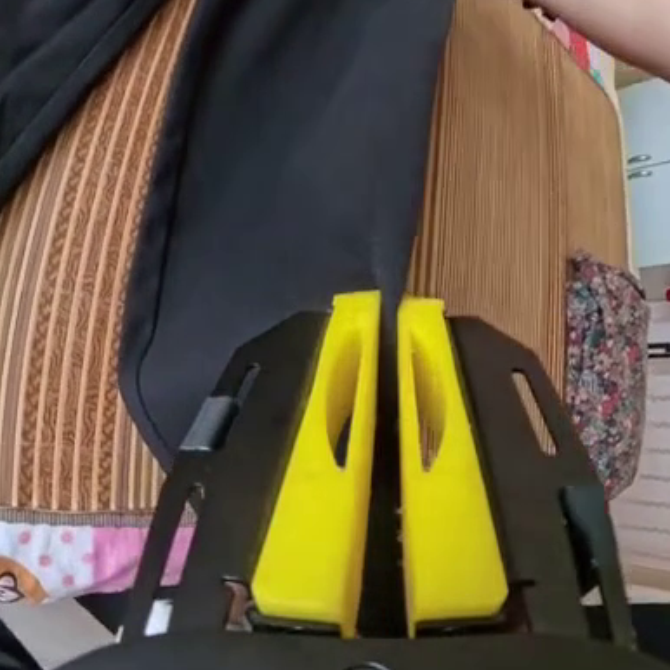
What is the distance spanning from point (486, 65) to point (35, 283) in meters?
0.735

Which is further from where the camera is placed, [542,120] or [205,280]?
[542,120]

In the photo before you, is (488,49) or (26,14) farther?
(488,49)

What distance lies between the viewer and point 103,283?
34.4 centimetres

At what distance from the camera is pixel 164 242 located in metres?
0.373

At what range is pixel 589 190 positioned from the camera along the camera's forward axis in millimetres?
919

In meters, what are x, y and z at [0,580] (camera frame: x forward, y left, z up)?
(0.274, 0.237, -0.172)

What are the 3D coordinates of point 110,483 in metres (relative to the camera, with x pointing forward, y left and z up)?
(0.335, 0.168, -0.110)

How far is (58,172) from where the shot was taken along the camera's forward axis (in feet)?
1.065

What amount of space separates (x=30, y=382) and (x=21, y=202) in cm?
12.9

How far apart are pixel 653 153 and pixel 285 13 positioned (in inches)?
90.57

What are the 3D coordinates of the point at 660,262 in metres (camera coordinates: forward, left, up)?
(1.959, -1.539, 0.332)

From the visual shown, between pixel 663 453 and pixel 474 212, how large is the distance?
2.614 m

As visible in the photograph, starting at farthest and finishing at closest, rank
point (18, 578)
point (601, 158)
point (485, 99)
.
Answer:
1. point (601, 158)
2. point (485, 99)
3. point (18, 578)

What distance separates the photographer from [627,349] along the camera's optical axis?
2.791 ft

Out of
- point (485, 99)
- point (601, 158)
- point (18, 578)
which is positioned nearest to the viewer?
point (18, 578)

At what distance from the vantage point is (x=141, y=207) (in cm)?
36.5

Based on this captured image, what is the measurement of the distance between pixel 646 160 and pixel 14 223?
101.75 inches

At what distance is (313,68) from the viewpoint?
0.469 m

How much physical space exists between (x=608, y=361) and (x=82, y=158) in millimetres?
835

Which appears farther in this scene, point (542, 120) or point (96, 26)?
point (542, 120)

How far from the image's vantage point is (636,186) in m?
2.058

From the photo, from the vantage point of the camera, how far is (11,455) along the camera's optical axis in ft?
0.964
